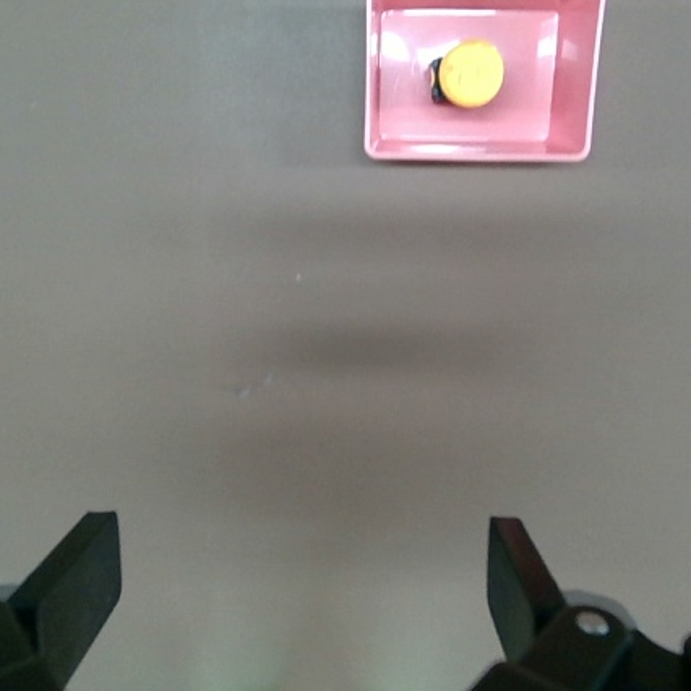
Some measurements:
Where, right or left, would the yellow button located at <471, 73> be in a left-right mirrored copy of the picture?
left
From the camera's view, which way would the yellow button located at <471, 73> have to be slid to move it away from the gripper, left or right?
right
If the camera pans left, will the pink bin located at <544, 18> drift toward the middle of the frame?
no
